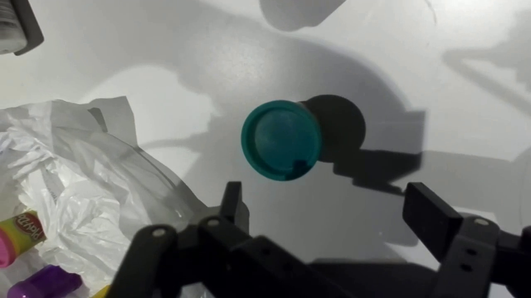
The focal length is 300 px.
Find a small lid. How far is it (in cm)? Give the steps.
Pixel: (281, 131)
Opposite edges: (241, 140), (321, 140)
Apparent size = 321 - 241 = 80 px
Physical size ≈ 5.0 cm
Distance = focal length · physical size / apparent size = 300 · 5.0 / 80 = 18.8 cm
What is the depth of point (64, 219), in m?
0.318
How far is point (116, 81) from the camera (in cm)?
28.0
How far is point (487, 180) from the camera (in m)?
0.211
